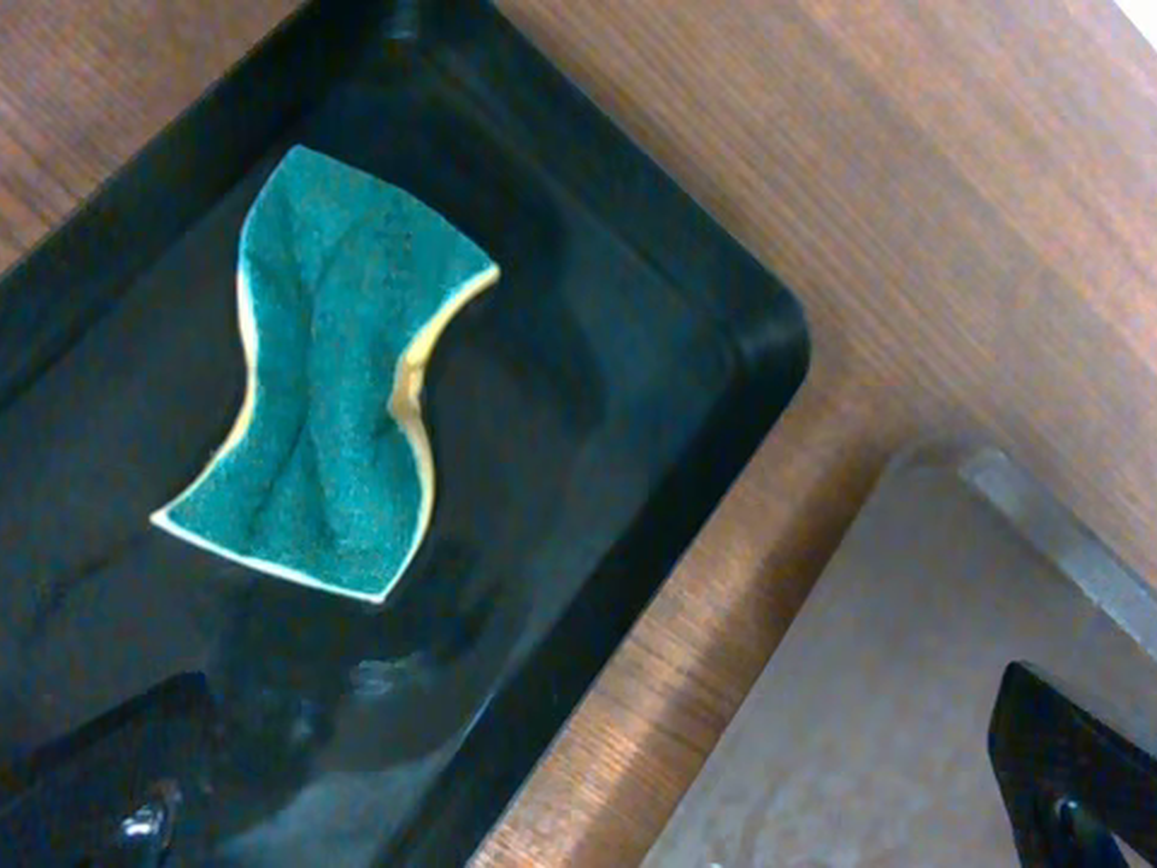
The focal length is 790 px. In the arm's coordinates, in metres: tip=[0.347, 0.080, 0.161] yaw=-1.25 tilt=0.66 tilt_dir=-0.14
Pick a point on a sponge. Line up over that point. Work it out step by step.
Sponge: at (307, 505)
Spot straight below the gripper: (438, 597)
Error right in the image ≈ -0.041 m
Error up in the image ≈ 0.028 m
Image right, in the arm's axes = (cos(yaw), sin(yaw)) = (cos(-1.25), sin(-1.25)) = (0.315, -0.949)
Image up, in the arm's axes = (-sin(yaw), cos(yaw)) = (0.949, 0.315)
Move = error right × image right + error up × image up = -0.041 × (0.315, -0.949) + 0.028 × (0.949, 0.315) = (0.014, 0.048) m
New position = tip + move = (0.347, 0.080) + (0.014, 0.048) = (0.361, 0.128) m
Distance to move = √(0.014² + 0.048²) = 0.050 m
Lined up before the move (within 0.02 m)? 0.050 ≥ 0.02, so no
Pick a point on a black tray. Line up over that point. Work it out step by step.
Black tray: at (618, 370)
Spot straight below the gripper: (438, 597)
Error right in the image ≈ 0.060 m
Error up in the image ≈ 0.080 m
Image right, in the arm's axes = (cos(yaw), sin(yaw)) = (cos(-1.25), sin(-1.25)) = (0.315, -0.949)
Image up, in the arm's axes = (-sin(yaw), cos(yaw)) = (0.949, 0.315)
Move = error right × image right + error up × image up = 0.060 × (0.315, -0.949) + 0.080 × (0.949, 0.315) = (0.095, -0.032) m
New position = tip + move = (0.347, 0.080) + (0.095, -0.032) = (0.442, 0.048) m
Distance to move = √(0.095² + (-0.032)²) = 0.100 m
Lined up before the move (within 0.02 m)? 0.100 ≥ 0.02, so no
